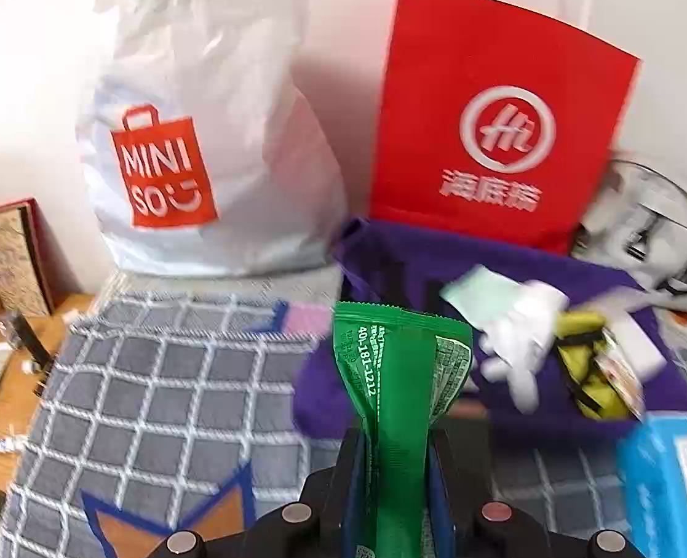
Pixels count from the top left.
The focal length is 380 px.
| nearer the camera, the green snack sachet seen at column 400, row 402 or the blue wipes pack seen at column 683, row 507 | the green snack sachet |
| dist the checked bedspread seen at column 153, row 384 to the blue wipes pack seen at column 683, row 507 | 40.0 centimeters |
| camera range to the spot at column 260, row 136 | 24.1 centimeters |
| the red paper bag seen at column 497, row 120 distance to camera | 29.6 centimeters |
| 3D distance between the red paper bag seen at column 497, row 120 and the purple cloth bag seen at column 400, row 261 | 17.1 centimeters |
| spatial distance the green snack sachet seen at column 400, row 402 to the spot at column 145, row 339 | 26.0 centimeters |
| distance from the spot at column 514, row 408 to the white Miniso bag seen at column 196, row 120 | 30.7 centimeters |
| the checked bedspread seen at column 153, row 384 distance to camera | 26.4 centimeters |
